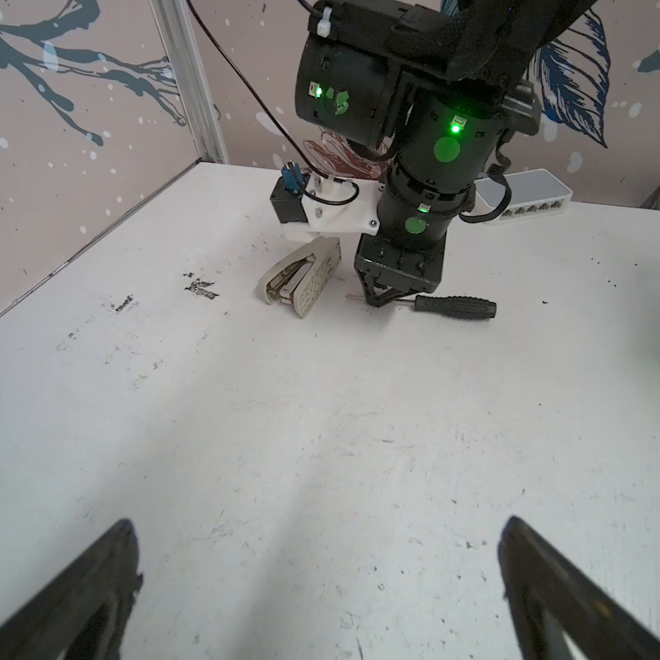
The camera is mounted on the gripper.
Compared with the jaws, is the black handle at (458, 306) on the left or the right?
right
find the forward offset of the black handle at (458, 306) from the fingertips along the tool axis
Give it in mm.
257 mm
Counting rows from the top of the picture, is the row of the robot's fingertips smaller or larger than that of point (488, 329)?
larger
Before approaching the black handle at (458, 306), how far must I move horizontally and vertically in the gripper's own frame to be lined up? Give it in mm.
right: 139 mm / down: 56 mm
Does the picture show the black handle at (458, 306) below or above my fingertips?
above
